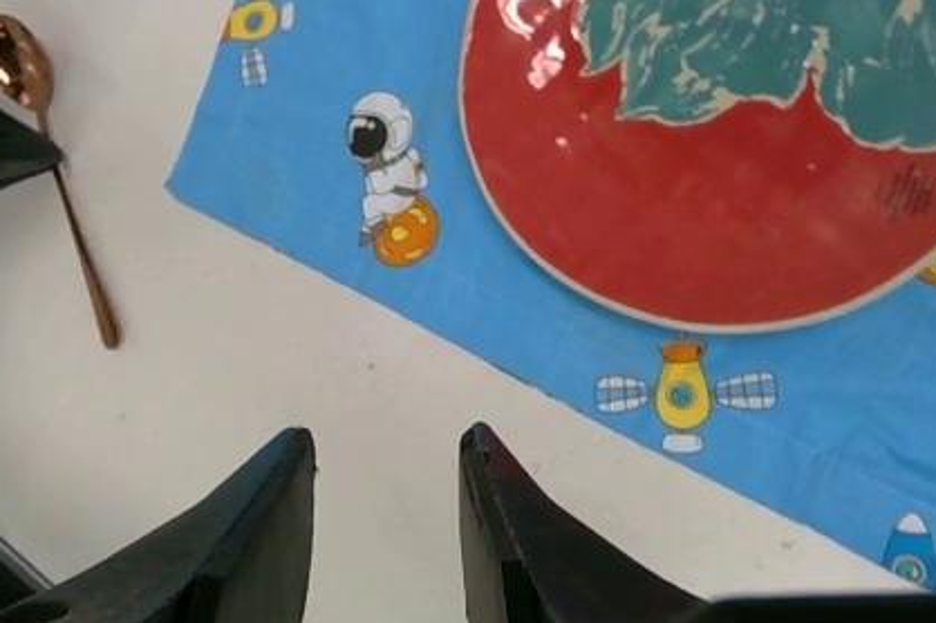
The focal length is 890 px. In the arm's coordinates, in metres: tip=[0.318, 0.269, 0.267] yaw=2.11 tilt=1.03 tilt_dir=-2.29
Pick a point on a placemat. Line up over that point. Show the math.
Placemat: pixel (345, 32)
Going straight down, the gripper lands at: (675, 412)
Error right in the image: about -0.148 m
Error up in the image: about 0.187 m
Image right, in the arm's axes = (cos(yaw), sin(yaw)) = (cos(2.11), sin(2.11)) = (-0.513, 0.858)
Image up, in the arm's axes = (-sin(yaw), cos(yaw)) = (-0.858, -0.513)
Move = error right * image right + error up * image up = -0.148 * (-0.513, 0.858) + 0.187 * (-0.858, -0.513) = (-0.085, -0.223) m
New position = tip + move = (0.318, 0.269) + (-0.085, -0.223) = (0.233, 0.046) m
Distance to move = sqrt((-0.085)^2 + (-0.223)^2) = 0.239 m
Lined up before the move (within 0.02 m)? 0.239 >= 0.02, so no
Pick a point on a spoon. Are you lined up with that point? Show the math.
Spoon: pixel (57, 187)
Going straight down, the gripper lands at: (675, 412)
Error right in the image: about -0.353 m
Error up in the image: about 0.136 m
Image right, in the arm's axes = (cos(yaw), sin(yaw)) = (cos(2.11), sin(2.11)) = (-0.513, 0.858)
Image up, in the arm's axes = (-sin(yaw), cos(yaw)) = (-0.858, -0.513)
Move = error right * image right + error up * image up = -0.353 * (-0.513, 0.858) + 0.136 * (-0.858, -0.513) = (0.064, -0.373) m
New position = tip + move = (0.318, 0.269) + (0.064, -0.373) = (0.382, -0.104) m
Distance to move = sqrt(0.064^2 + (-0.373)^2) = 0.378 m
Lined up (within 0.02 m)? 0.378 >= 0.02, so no
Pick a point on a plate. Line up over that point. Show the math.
Plate: pixel (771, 119)
Going straight down, the gripper lands at: (675, 412)
Error right in the image: about 0.044 m
Error up in the image: about 0.110 m
Image right, in the arm's axes = (cos(yaw), sin(yaw)) = (cos(2.11), sin(2.11)) = (-0.513, 0.858)
Image up, in the arm's axes = (-sin(yaw), cos(yaw)) = (-0.858, -0.513)
Move = error right * image right + error up * image up = 0.044 * (-0.513, 0.858) + 0.110 * (-0.858, -0.513) = (-0.117, -0.019) m
New position = tip + move = (0.318, 0.269) + (-0.117, -0.019) = (0.201, 0.250) m
Distance to move = sqrt((-0.117)^2 + (-0.019)^2) = 0.119 m
Lined up before the move (within 0.02 m)? 0.119 >= 0.02, so no
